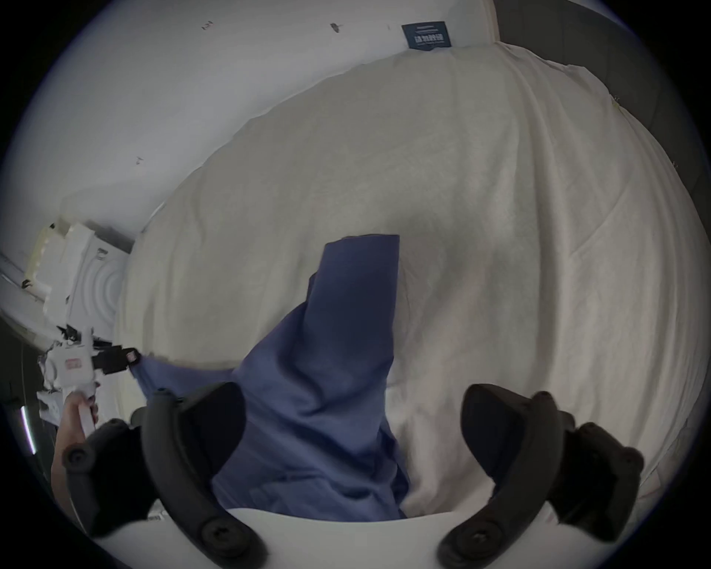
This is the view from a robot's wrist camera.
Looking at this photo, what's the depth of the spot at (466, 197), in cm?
16.3 cm.
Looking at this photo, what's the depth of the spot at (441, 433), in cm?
12.1 cm.
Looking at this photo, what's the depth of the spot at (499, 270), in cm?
13.6 cm.
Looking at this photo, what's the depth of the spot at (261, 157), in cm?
33.4 cm.
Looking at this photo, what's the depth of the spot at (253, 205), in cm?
27.4 cm.
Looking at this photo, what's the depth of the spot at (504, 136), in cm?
16.3 cm.
